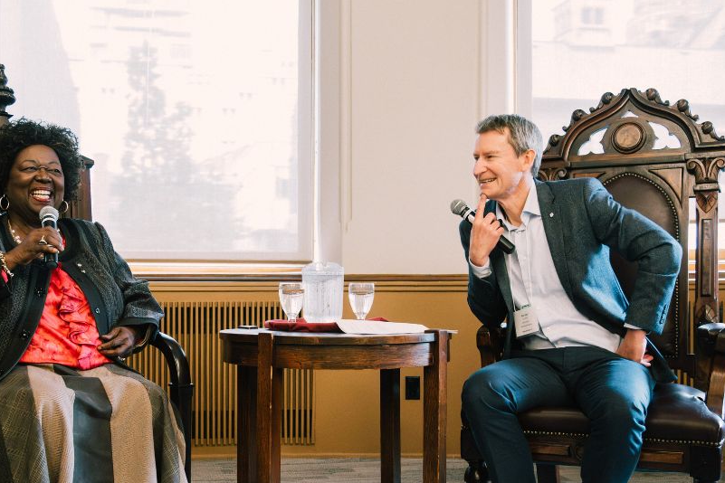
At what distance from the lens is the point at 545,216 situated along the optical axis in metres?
2.56

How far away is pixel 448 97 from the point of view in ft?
13.1

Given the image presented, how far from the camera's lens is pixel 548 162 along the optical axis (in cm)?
303

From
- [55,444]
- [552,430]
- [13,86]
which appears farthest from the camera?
[13,86]

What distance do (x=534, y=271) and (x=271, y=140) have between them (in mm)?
1913

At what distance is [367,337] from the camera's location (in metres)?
2.03

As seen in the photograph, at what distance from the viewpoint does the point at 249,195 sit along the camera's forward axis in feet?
13.5

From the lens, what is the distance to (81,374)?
7.08ft

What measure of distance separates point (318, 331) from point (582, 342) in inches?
31.1

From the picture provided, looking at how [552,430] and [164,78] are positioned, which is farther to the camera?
[164,78]

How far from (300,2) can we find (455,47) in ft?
2.53

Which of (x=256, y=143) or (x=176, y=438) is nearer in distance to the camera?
(x=176, y=438)

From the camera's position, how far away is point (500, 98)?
4048 mm

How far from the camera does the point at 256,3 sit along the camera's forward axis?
4.14 meters

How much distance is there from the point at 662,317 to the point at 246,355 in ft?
3.72

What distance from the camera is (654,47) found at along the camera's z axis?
416 centimetres

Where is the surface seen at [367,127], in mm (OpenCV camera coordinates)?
(21, -502, 3955)

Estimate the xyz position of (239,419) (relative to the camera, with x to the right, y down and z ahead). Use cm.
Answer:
(-33, 48, 236)

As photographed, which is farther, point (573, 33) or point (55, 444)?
point (573, 33)

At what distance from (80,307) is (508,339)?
1211mm

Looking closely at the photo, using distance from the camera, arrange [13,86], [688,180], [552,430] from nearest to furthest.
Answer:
[552,430], [688,180], [13,86]

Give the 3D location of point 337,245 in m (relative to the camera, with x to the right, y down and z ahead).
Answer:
(-0.12, 0.02, 4.02)

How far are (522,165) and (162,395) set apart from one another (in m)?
1.23
